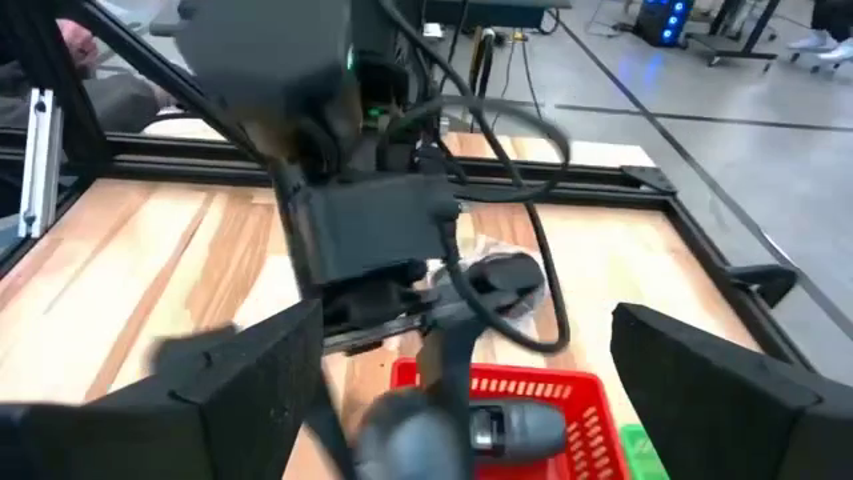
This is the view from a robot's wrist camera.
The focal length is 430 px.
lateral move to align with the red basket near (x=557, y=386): right: 8.5 centimetres
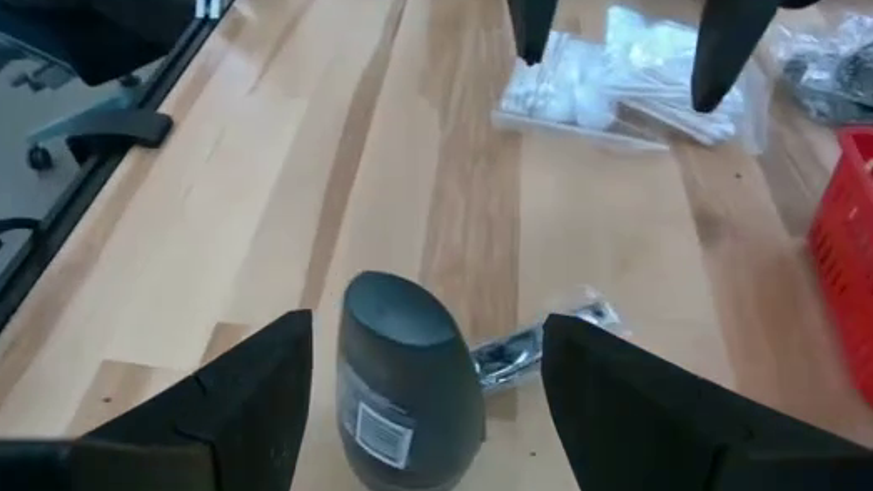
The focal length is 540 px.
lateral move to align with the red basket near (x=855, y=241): right: 18.1 centimetres
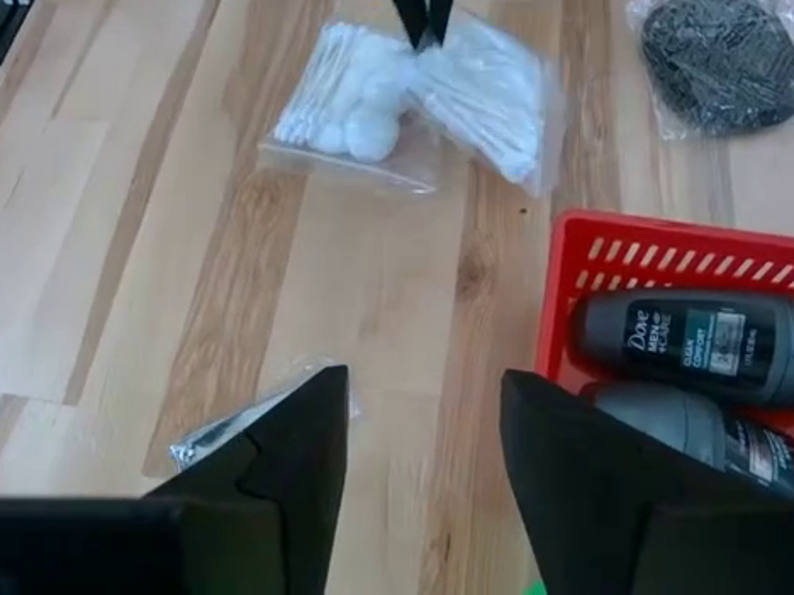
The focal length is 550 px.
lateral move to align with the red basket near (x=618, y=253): right: 9.0 centimetres
